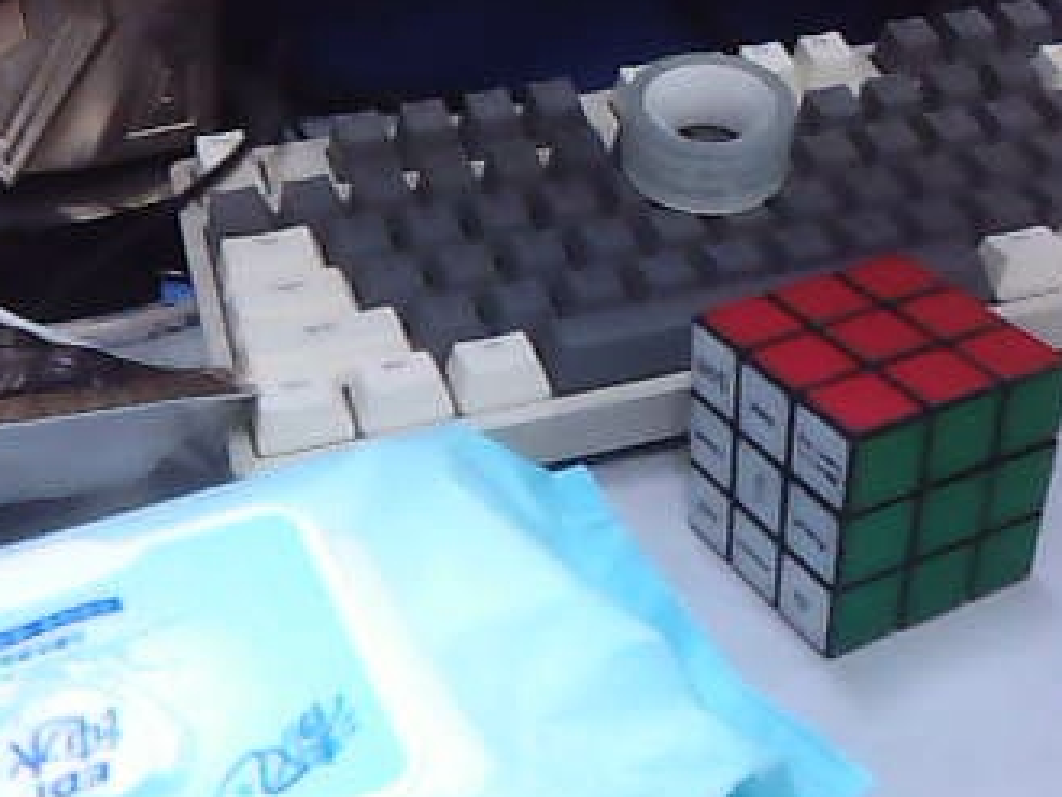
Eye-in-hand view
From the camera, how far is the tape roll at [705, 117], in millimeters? That's 410mm.
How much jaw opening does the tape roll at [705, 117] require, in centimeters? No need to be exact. Just about 5cm.
